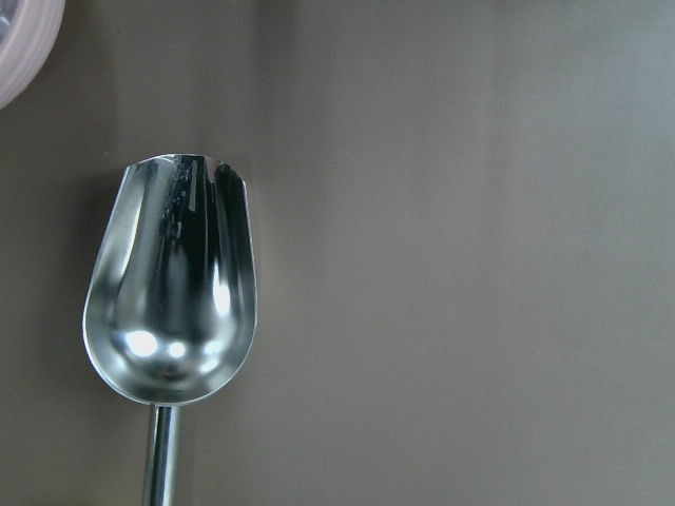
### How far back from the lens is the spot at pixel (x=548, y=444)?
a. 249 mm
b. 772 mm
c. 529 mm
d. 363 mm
d

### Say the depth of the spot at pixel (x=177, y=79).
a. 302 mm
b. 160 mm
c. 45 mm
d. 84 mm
a

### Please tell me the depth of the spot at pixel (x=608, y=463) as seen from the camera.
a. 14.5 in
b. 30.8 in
a

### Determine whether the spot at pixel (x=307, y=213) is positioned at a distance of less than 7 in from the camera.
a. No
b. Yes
a

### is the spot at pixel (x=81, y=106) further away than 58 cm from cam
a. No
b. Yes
a

